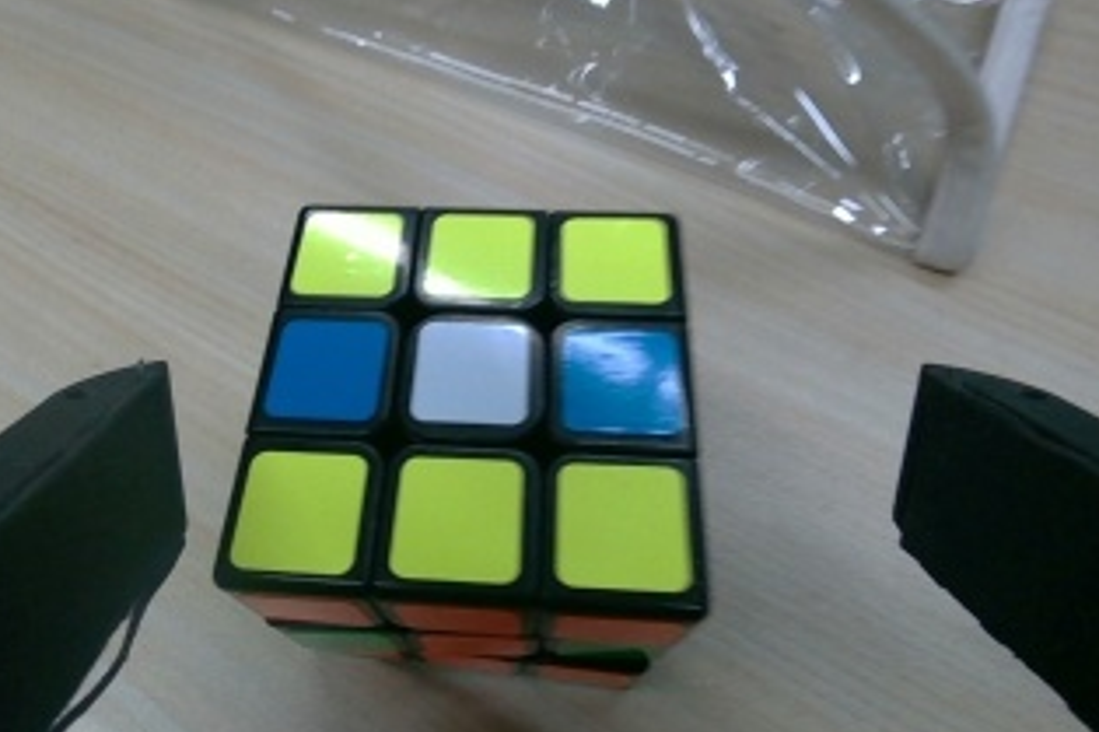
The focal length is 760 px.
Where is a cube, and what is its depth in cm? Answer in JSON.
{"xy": [463, 534], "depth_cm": 8.6}
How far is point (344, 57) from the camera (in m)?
0.216
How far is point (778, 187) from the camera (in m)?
0.182
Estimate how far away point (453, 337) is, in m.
0.099
